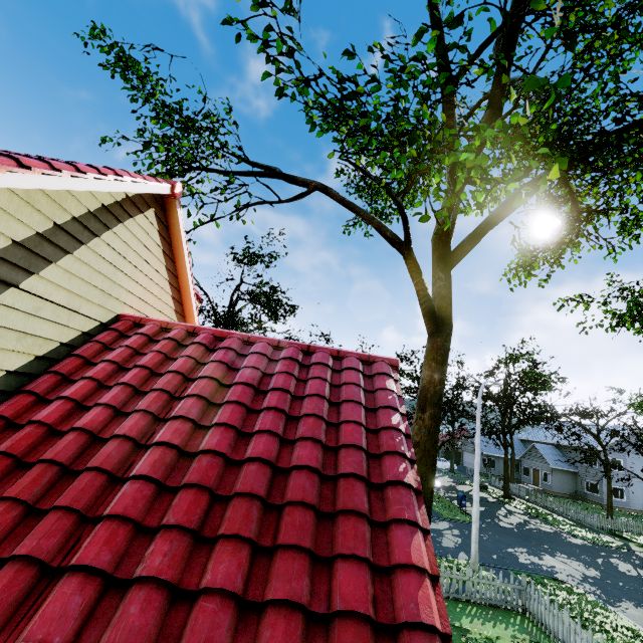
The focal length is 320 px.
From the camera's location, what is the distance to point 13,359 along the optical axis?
411 centimetres

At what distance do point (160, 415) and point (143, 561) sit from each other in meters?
1.74

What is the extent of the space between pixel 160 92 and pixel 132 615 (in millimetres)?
19864

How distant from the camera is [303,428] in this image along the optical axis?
424 cm

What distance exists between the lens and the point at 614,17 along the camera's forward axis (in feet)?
28.1

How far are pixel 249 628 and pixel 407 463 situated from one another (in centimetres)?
230

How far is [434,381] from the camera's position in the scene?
1142 centimetres

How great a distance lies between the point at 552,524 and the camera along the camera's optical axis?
25.3m

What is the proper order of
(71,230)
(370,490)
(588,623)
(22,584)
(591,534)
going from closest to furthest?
(22,584), (370,490), (71,230), (588,623), (591,534)

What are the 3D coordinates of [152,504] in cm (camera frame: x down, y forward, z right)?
(183, 321, -169)

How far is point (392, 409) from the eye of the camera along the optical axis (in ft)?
15.8

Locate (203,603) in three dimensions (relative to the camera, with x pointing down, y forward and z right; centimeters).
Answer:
(224, 256, -94)

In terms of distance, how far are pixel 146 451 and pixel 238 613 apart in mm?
1972

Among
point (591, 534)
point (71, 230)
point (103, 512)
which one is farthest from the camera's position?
point (591, 534)

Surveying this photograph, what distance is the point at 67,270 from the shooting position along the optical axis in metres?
4.72

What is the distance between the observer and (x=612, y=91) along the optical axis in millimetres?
7676

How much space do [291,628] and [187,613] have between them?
835 mm

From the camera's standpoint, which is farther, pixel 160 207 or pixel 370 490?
pixel 160 207

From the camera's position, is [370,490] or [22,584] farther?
[370,490]

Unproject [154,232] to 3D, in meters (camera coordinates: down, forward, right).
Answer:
(-1.87, 6.76, -3.52)

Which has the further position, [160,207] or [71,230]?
[160,207]

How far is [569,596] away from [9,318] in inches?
798

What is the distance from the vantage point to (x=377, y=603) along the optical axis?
2.76 m
